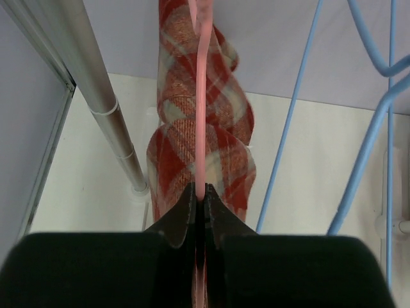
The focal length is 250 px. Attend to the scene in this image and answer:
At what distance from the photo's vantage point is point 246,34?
17.63 inches

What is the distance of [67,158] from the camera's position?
525 millimetres

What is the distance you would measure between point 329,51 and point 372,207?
1.151 feet

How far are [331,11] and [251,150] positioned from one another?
29.7cm

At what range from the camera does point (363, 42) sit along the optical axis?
17.15 inches

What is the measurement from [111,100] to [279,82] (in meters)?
0.475

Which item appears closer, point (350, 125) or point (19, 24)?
point (19, 24)

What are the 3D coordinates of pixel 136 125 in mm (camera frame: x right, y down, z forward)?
(-156, -69, 561)

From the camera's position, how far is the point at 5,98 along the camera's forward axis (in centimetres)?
43.0

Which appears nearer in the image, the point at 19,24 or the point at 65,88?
the point at 19,24

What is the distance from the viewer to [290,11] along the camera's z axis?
393 mm

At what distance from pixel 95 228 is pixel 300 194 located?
43.3cm

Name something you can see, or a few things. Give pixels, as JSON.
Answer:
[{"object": "thin pink hanger", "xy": [200, 96]}]

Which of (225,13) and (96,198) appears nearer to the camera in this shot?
(225,13)

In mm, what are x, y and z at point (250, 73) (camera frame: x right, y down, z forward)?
(99, -182, 550)

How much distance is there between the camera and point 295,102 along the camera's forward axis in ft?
1.998

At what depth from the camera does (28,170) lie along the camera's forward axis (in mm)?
517

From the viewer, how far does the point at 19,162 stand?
0.487 meters
